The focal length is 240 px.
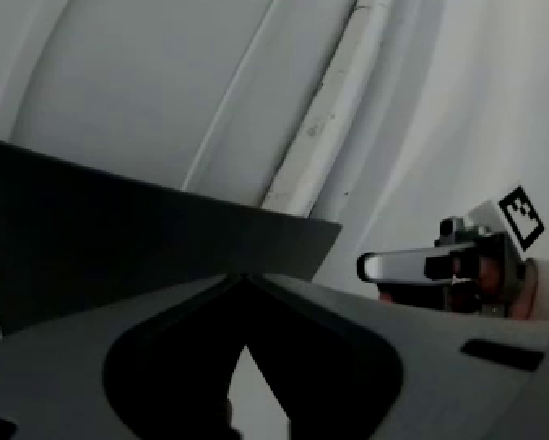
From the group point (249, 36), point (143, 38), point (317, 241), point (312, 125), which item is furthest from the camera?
point (317, 241)

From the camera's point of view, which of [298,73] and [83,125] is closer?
[83,125]

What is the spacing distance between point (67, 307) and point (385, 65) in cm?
93.5

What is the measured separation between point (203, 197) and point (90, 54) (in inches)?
9.36

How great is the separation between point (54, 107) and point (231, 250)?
32.5cm

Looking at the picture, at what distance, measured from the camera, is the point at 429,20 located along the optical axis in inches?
31.06

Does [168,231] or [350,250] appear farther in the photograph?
[350,250]

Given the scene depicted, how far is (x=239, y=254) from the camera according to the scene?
1.341 ft

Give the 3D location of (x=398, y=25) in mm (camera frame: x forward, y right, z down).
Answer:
(622, 446, -622)

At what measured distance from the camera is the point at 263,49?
1.289ft

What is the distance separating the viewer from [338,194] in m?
0.71

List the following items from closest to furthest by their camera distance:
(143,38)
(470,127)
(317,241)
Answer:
(143,38)
(317,241)
(470,127)

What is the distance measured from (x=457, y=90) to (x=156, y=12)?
3.508 ft

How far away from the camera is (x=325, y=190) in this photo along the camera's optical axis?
2.315 feet

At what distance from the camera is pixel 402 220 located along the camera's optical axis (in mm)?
896

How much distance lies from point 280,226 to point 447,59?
1025 mm

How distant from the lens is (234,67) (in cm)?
37.1

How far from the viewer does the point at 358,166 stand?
702 mm

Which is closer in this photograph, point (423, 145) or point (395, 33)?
point (395, 33)

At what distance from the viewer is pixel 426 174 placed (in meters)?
0.85

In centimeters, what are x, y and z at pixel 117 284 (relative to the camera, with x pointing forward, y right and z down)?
(26.7, -18.6, 8.7)

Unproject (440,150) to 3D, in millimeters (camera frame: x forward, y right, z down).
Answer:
(822, 634, -232)

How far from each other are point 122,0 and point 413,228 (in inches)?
40.50
